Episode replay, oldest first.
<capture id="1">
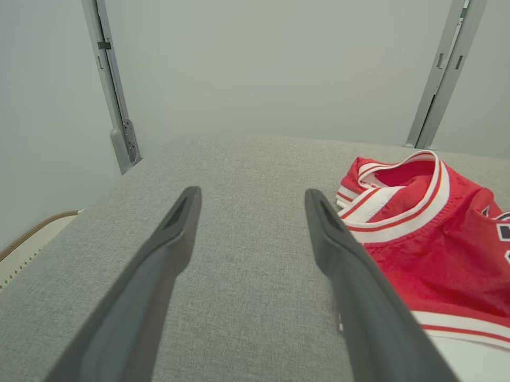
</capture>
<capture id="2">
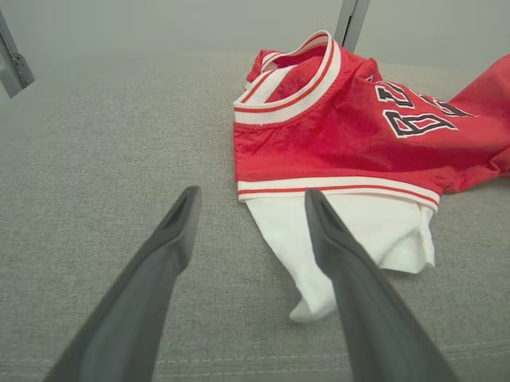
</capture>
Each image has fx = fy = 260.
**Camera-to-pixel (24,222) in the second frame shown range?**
0.177 m

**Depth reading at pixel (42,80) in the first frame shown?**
0.543 m

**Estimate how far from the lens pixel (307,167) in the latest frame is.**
0.231 m

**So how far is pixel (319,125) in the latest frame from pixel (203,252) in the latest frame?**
0.150 m

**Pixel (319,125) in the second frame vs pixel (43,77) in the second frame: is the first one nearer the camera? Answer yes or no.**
yes

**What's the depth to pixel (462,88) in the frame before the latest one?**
0.707 m

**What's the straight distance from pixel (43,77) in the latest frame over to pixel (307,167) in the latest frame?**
0.409 m

